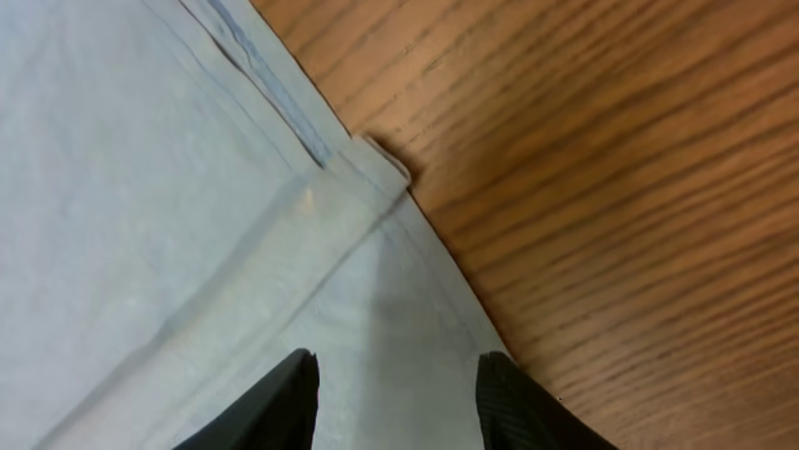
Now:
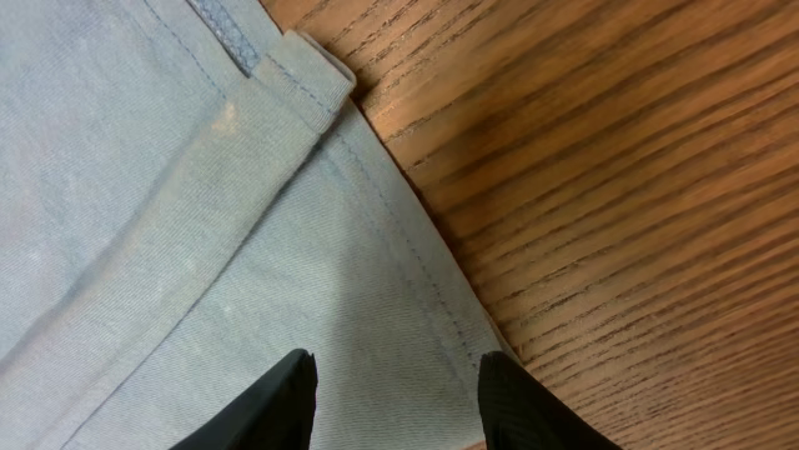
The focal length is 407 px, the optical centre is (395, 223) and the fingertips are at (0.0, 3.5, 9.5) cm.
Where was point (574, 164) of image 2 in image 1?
[581, 235]
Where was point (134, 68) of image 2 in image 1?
[229, 156]
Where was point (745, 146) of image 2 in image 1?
[721, 222]
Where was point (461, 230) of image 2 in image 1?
[489, 286]
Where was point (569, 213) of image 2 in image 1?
[578, 274]
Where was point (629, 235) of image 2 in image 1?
[629, 293]
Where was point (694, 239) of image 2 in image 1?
[683, 296]
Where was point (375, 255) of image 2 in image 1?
[418, 306]
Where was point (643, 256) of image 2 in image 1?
[642, 310]
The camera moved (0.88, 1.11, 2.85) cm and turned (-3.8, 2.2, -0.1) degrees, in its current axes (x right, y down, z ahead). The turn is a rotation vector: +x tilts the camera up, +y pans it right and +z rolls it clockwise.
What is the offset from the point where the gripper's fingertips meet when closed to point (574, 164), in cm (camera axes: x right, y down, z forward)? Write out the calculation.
Same point in image 1: (581, 235)
Lens distortion: small
Without the rotation = (581, 235) rotated by (3.8, -2.2, 0.1) degrees = (562, 208)
Disparity in y = 208 − 164 = 44 px
Pixels from centre = 208 − 223 = -15 px
Depth = (focal length × move down − pixels from centre × move ahead) ÷ disparity = (407 × 1.11 − (-15) × 2.85) ÷ 44 = (451.77 − (-42.75)) ÷ 44 = 494.52 ÷ 44 = 11.2 cm
Right of the camera = (x − centre x) × depth ÷ focal length = (574 − 395) × 11.2 ÷ 407 = 4.9 cm
Down from the camera = (y − centre y) × depth ÷ focal length = (164 − 223) × 11.2 ÷ 407 = -1.6 cm
Offset = (right, down, depth) − fingertips = (4.9, -1.6, 11.2) − (0.0, 3.5, 9.5) = (4.9, -5.1, 1.7) cm
Between the fingers? no
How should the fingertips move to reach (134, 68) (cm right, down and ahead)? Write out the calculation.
Same point in image 1: (229, 156)
Lens distortion: small
Without the rotation = (229, 156) rotated by (3.8, -2.2, 0.1) degrees = (208, 126)
Disparity in x = 208 − 134 = 74 px
Pixels from centre = 208 − 395 = -187 px
Depth = (focal length × move right − pixels from centre × move ahead) ÷ disparity = (407 × 0.88 − (-187) × 2.85) ÷ 74 = (358.16 − (-532.95)) ÷ 74 = 891.11 ÷ 74 = 12.0 cm
Right of the camera = (x − centre x) × depth ÷ focal length = (134 − 395) × 12.0 ÷ 407 = -7.7 cm
Down from the camera = (y − centre y) × depth ÷ focal length = (68 − 223) × 12.0 ÷ 407 = -4.6 cm
Offset = (right, down, depth) − fingertips = (-7.7, -4.6, 12.0) − (0.0, 3.5, 9.5) = (-7.7, -8.1, 2.5) cm
Between the fingers? no
